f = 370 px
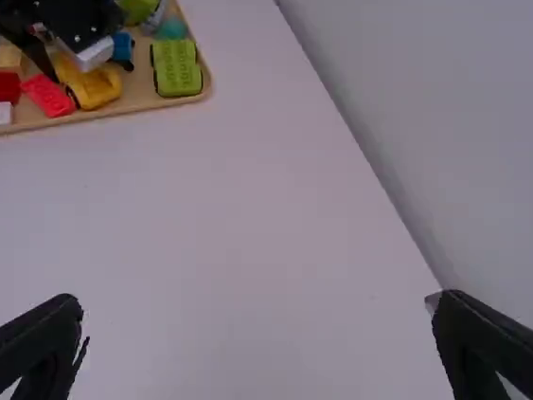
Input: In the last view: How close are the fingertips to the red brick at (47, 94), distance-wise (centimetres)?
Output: 44.3 cm
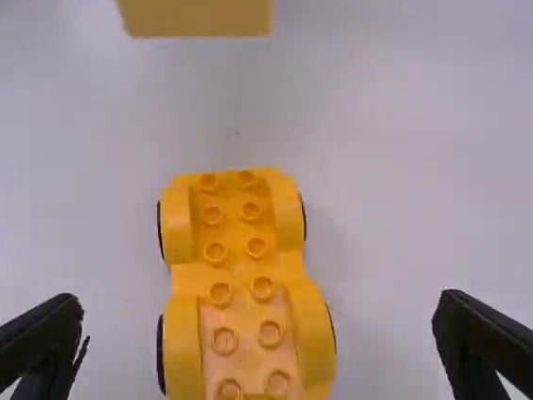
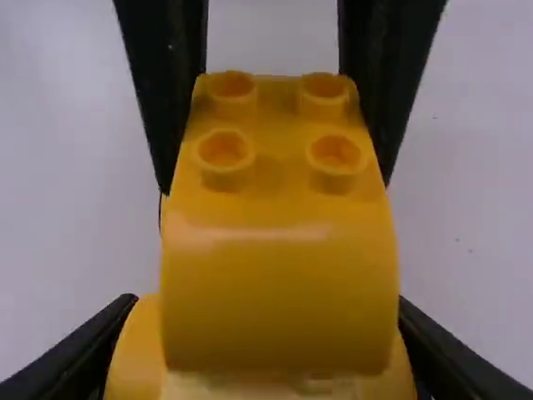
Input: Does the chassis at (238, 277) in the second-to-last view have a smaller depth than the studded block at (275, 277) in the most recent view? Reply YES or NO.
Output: NO
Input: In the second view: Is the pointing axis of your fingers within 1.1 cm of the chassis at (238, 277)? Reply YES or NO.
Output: NO
